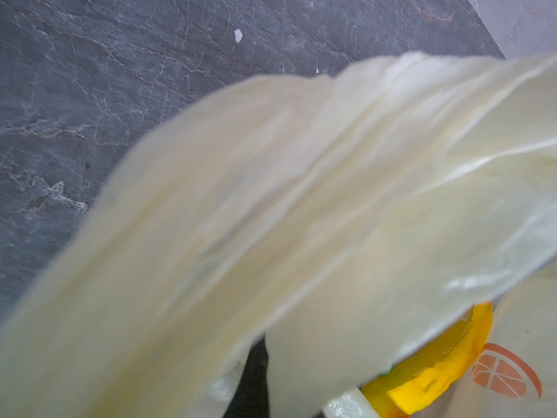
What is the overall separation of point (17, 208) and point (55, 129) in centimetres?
4.1

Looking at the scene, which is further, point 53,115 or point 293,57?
point 293,57

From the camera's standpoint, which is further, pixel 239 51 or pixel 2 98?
pixel 239 51

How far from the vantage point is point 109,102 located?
0.433 ft

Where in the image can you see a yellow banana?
[440, 365]

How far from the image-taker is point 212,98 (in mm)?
158

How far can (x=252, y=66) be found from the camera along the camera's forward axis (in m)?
0.173

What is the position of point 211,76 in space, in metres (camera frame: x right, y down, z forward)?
(-0.046, -0.087, 0.159)

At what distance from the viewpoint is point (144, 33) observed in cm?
14.3

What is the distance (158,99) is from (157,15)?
5.4cm

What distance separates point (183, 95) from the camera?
150 millimetres

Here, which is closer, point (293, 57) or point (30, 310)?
point (30, 310)

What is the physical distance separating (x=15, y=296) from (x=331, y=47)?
266 millimetres

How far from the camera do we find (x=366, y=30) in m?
0.233

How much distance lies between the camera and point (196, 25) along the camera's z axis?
15.7cm

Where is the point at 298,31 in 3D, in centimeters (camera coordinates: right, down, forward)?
(1.7, -14.3, 19.5)

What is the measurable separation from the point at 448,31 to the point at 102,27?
0.391 m

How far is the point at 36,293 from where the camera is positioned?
0.369 ft
